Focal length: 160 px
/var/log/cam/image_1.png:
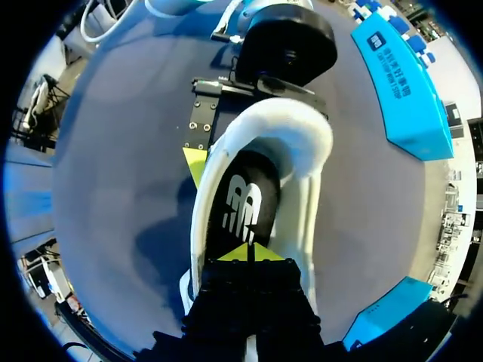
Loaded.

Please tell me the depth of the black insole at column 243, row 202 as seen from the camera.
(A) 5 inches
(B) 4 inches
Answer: A
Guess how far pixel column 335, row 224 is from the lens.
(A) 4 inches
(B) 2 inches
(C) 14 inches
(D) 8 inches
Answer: D
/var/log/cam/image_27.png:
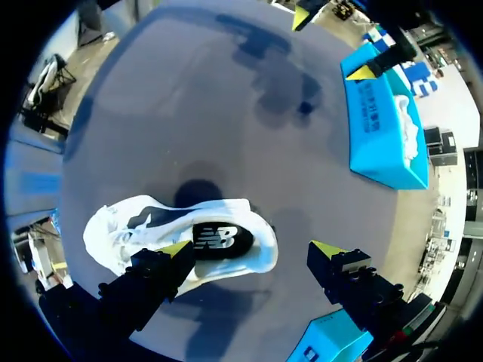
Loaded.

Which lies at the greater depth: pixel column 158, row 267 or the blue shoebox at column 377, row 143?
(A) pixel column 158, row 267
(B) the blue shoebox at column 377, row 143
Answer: B
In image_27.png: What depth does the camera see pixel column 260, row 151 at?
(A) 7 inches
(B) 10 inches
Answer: B
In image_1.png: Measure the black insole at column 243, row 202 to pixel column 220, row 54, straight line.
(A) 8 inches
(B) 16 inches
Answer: A
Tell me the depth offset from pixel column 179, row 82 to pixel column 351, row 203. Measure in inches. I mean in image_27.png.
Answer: 4 inches
